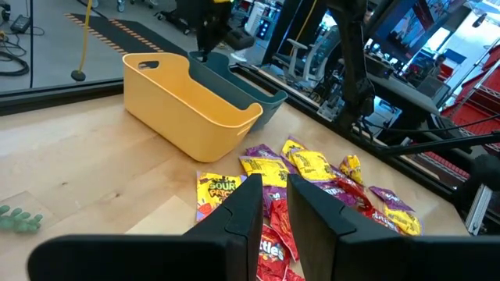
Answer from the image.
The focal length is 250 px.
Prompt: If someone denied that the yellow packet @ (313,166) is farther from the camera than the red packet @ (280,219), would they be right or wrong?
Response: Wrong.

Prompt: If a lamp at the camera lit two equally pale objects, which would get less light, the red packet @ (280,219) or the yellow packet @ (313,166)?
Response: The yellow packet.

